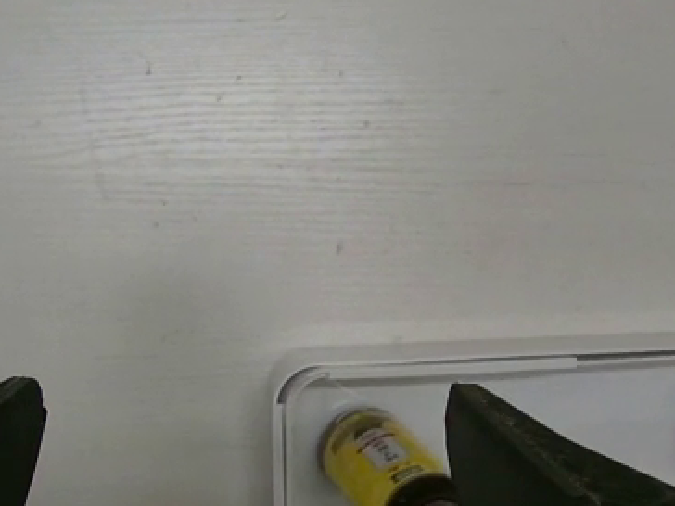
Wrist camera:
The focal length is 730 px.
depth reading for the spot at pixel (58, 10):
0.344 metres.
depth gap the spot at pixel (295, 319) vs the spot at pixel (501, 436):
0.246 metres.
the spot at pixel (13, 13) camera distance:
0.340 metres.
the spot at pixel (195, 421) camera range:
0.351 metres.
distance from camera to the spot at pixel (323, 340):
0.365 metres.
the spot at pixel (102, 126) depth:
0.346 metres.
